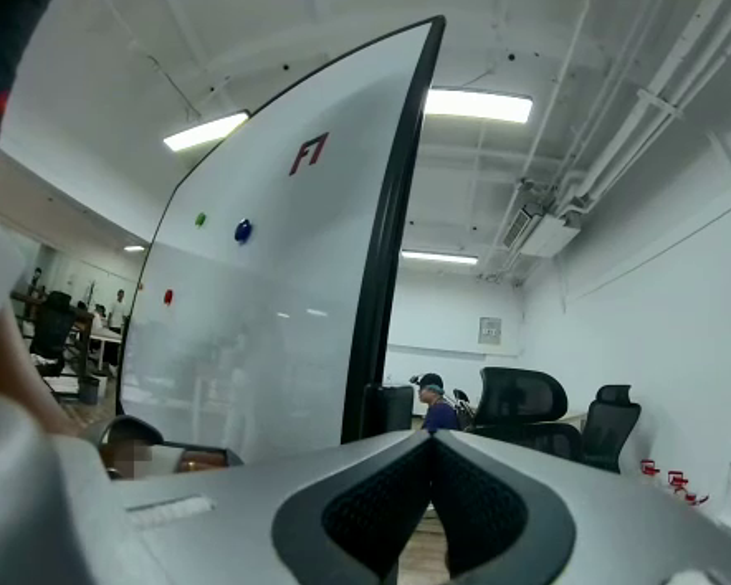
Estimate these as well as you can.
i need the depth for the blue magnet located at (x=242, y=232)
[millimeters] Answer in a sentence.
Looking through the camera, the blue magnet located at (x=242, y=232) is about 317 mm away.
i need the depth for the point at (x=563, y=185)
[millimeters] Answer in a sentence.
Looking through the camera, the point at (x=563, y=185) is about 1925 mm away.
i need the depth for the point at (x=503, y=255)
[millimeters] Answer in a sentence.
Looking through the camera, the point at (x=503, y=255) is about 3966 mm away.
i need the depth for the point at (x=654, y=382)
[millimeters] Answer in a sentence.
Looking through the camera, the point at (x=654, y=382) is about 973 mm away.
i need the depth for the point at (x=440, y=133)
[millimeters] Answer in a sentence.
Looking through the camera, the point at (x=440, y=133) is about 2390 mm away.
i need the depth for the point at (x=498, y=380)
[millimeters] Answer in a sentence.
Looking through the camera, the point at (x=498, y=380) is about 647 mm away.
